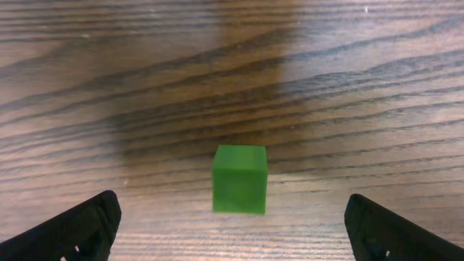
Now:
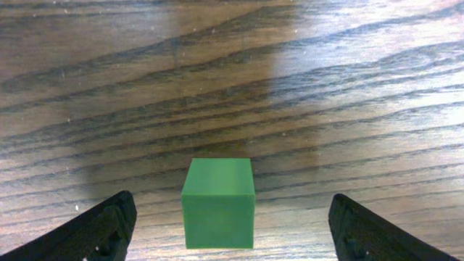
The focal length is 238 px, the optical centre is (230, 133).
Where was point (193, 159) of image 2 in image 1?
[219, 145]
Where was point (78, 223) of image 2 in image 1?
on the gripper
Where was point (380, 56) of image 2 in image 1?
[370, 66]
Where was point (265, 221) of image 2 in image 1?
[276, 201]
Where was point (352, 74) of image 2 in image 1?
[347, 79]
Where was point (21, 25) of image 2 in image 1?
[102, 42]
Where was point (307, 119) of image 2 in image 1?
[311, 116]
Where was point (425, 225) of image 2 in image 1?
[416, 211]
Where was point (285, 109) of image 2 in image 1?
[293, 106]
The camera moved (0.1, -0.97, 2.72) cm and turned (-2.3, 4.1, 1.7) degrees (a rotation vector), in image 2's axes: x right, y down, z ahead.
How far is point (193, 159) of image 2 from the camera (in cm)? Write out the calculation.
In image 1: (219, 145)
Lens distortion: small
Without the rotation = (219, 145) rotated by (2.3, -4.1, -1.7) degrees = (202, 136)
Shift in y = 136 - 159 = -23 px
Pixels from centre = 136 - 133 = 3 px
Depth = (focal length · move down - pixels from centre · move ahead) / shift = (238 · (-0.97) - 3 · 2.72) / (-23) = (-230.86 - 8.16) / (-23) = -239.02 / (-23) = 10.4 cm
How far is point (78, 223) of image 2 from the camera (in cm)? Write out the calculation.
In image 1: it moves with the camera, so can't triangulate
Estimated depth ≈ 7.3 cm
